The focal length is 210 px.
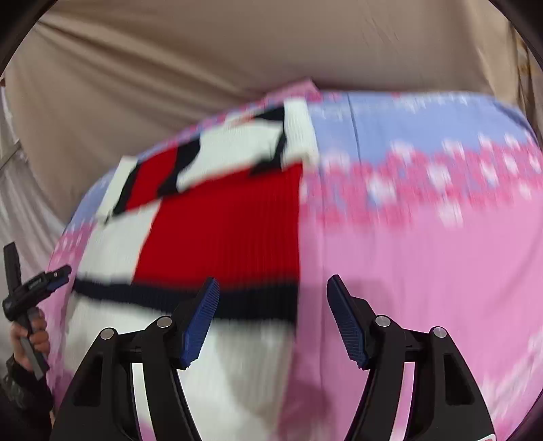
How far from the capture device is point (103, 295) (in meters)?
0.221

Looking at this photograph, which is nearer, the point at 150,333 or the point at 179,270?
the point at 150,333

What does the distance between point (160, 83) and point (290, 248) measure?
0.523 metres

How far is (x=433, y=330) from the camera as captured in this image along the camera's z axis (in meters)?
0.060

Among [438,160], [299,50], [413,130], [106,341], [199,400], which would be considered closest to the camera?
[106,341]

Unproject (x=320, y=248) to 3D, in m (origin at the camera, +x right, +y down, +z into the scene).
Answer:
(0.045, 0.016, 0.190)

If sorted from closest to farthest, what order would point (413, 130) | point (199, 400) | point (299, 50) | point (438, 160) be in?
point (199, 400), point (438, 160), point (413, 130), point (299, 50)

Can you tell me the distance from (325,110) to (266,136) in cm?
13.4

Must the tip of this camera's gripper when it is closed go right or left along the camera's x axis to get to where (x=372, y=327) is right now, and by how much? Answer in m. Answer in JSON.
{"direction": "right", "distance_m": 0.039}

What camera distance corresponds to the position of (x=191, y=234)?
0.766ft

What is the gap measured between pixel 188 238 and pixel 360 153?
241mm

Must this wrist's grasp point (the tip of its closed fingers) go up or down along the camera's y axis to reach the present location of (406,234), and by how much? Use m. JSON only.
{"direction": "up", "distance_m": 0.033}

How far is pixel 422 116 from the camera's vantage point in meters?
0.254

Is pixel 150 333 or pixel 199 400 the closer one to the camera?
pixel 150 333

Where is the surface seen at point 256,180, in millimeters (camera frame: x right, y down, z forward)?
(-18, -61, 252)

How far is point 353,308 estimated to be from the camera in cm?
8.3

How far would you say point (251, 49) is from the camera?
31.9cm

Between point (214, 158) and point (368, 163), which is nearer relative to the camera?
point (368, 163)

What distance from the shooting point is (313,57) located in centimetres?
32.6

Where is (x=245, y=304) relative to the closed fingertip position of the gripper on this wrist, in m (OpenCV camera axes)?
(-0.022, 0.024, 0.036)

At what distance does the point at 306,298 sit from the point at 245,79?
1.560 ft

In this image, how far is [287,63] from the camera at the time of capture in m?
0.349

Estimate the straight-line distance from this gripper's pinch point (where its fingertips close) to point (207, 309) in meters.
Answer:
0.047

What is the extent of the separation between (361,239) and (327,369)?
116 millimetres

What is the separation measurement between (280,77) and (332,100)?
137 millimetres

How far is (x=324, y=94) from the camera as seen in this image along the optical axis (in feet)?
1.263

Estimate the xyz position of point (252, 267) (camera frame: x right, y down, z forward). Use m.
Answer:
(-0.017, 0.032, 0.186)
